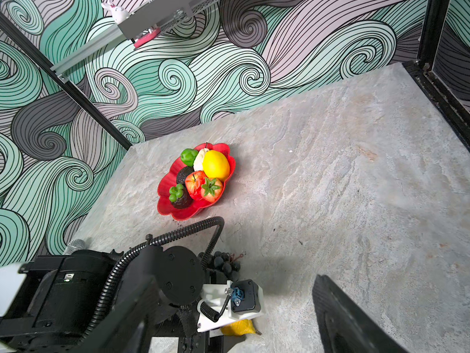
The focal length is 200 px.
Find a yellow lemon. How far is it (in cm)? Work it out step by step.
Location: (215, 162)
Endpoints: (203, 162), (230, 168)
Span in the image = √((230 - 203)² + (168 - 162)²) = 28 px
Actual span ≈ 7.4 cm
Distance = focal length · actual span / span in the image = 200 · 7.4 / 28 = 52.9 cm
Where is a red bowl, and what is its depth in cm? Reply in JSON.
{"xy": [182, 214], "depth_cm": 51.4}
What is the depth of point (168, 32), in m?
0.64
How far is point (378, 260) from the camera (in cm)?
32.0
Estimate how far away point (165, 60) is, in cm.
70.9
